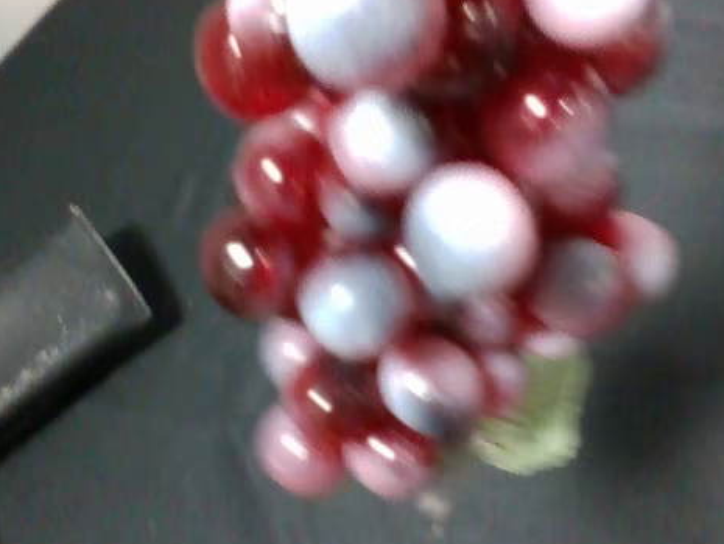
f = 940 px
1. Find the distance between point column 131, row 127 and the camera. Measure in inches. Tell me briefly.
20.5 inches or so.
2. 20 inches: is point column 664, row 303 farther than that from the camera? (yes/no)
no
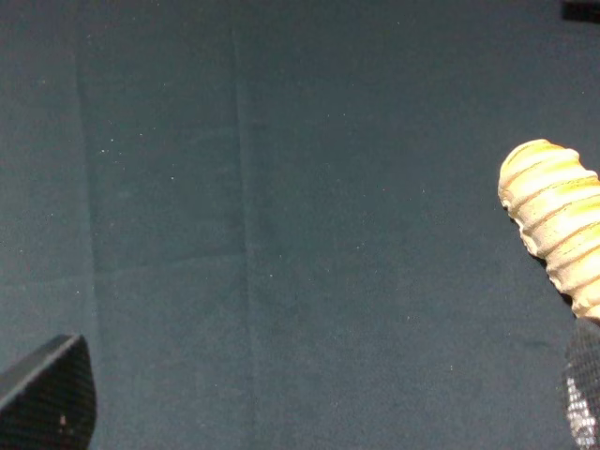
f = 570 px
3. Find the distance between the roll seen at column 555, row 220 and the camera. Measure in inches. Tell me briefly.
14.7 inches or so.
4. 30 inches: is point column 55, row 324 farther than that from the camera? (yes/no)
no
